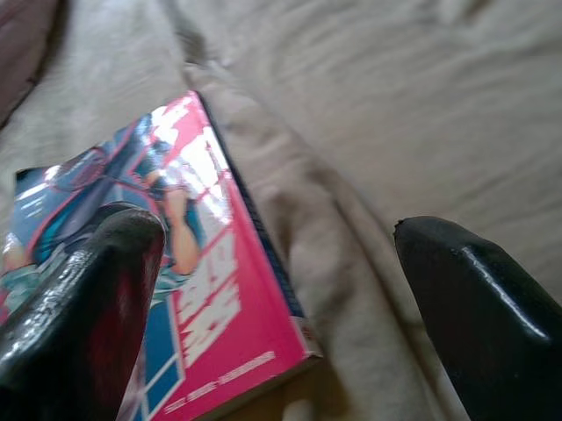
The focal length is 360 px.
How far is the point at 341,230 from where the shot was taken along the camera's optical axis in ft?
0.542

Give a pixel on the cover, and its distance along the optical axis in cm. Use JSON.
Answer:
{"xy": [202, 306], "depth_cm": 16.6}

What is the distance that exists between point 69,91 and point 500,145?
1.240 feet

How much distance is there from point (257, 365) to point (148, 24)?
1.239 feet

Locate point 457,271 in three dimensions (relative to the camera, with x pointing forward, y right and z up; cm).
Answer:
(7.2, 3.7, -1.3)

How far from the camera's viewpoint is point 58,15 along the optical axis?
0.466 meters

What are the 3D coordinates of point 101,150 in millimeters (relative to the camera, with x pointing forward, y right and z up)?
(271, -137, 46)

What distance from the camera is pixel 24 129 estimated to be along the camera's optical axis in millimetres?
333

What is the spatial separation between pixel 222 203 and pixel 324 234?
0.064 m

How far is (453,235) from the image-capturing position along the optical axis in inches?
3.06

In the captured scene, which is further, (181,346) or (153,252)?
(181,346)

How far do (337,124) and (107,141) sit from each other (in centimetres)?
18.3

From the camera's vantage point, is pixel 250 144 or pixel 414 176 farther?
pixel 250 144

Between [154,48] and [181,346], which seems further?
[154,48]

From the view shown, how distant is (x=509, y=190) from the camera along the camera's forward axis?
15.6 centimetres

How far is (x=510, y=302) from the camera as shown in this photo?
60mm

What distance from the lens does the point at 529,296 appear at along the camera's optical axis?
60 mm

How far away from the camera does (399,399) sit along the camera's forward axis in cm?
12.7
